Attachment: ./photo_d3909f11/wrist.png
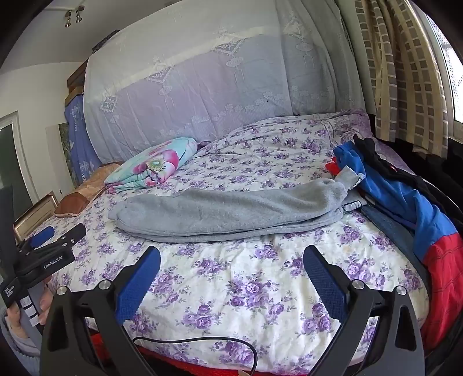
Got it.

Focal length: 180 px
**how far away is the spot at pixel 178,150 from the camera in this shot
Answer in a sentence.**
From the lens, the spot at pixel 178,150 is about 87.3 centimetres away.

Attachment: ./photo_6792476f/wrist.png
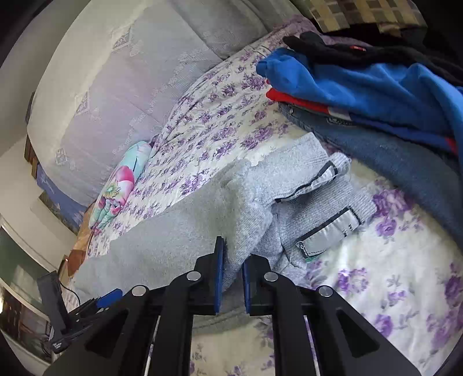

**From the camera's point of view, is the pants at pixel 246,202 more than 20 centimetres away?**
No.

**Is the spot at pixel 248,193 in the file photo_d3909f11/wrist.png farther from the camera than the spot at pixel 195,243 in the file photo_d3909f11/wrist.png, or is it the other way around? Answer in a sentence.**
Seen from the camera, of the spot at pixel 248,193 in the file photo_d3909f11/wrist.png and the spot at pixel 195,243 in the file photo_d3909f11/wrist.png the further one is the spot at pixel 248,193 in the file photo_d3909f11/wrist.png.

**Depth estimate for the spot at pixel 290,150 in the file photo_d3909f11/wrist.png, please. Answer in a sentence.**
The camera is separated from the spot at pixel 290,150 in the file photo_d3909f11/wrist.png by 73.1 centimetres.

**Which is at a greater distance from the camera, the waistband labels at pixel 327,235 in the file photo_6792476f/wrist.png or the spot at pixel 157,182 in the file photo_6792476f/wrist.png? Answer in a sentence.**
Comparing the waistband labels at pixel 327,235 in the file photo_6792476f/wrist.png with the spot at pixel 157,182 in the file photo_6792476f/wrist.png, the object at greater depth is the spot at pixel 157,182 in the file photo_6792476f/wrist.png.

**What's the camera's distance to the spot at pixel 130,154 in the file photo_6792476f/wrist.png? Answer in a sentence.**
The camera sees the spot at pixel 130,154 in the file photo_6792476f/wrist.png at a depth of 78.9 centimetres.

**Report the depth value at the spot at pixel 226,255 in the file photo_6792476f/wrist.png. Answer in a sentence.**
Looking through the camera, the spot at pixel 226,255 in the file photo_6792476f/wrist.png is about 10.8 centimetres away.

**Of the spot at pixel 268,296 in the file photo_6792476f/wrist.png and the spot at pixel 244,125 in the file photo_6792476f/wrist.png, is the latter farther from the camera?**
Yes.

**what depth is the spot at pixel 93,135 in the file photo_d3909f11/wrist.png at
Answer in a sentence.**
The camera is separated from the spot at pixel 93,135 in the file photo_d3909f11/wrist.png by 103.0 centimetres.

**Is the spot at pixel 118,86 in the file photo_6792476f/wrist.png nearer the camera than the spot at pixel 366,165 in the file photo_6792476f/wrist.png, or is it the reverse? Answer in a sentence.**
Comparing the spot at pixel 118,86 in the file photo_6792476f/wrist.png with the spot at pixel 366,165 in the file photo_6792476f/wrist.png, the nearer to the camera is the spot at pixel 366,165 in the file photo_6792476f/wrist.png.

